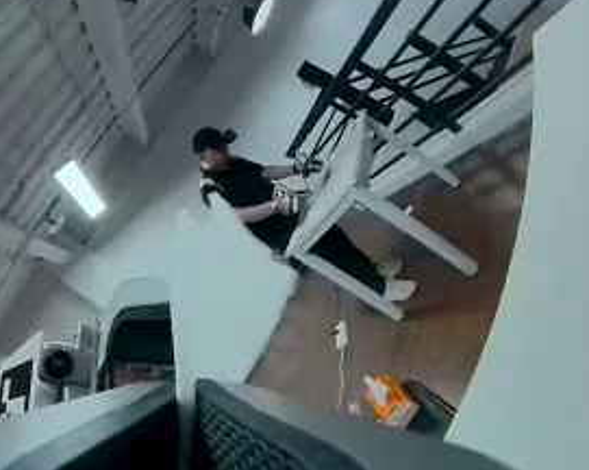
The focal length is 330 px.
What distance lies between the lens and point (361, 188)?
4.527ft

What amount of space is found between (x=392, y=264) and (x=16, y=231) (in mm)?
2895

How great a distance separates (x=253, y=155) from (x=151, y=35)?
75.92 inches

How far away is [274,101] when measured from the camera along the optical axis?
4.340 m

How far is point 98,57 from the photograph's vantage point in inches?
90.93

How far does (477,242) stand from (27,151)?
3229 millimetres

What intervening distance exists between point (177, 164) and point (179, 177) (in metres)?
0.179

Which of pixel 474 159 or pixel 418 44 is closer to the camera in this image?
pixel 474 159

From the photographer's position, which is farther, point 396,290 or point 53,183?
point 53,183

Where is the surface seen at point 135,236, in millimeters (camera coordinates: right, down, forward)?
(-1874, 26, 3571)

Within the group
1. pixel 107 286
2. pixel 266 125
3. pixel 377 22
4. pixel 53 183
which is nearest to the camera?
pixel 377 22

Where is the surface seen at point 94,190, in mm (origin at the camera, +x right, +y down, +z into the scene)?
(-1774, -401, 2534)

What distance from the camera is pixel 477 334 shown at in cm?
134.0

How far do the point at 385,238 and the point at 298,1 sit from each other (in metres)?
4.377

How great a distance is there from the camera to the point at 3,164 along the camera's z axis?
184.5 centimetres

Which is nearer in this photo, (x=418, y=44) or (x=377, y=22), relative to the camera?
(x=377, y=22)

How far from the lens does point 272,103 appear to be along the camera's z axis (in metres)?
4.327

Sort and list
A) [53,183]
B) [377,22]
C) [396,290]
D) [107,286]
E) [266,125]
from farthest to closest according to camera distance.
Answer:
[266,125], [107,286], [53,183], [396,290], [377,22]

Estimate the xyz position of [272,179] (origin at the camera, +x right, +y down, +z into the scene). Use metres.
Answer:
(-0.124, -0.334, 1.967)

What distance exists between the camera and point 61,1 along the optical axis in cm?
159.2

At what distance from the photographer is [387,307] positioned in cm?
179.0

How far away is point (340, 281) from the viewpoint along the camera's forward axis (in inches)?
68.46

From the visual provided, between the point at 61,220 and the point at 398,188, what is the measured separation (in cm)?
311.6
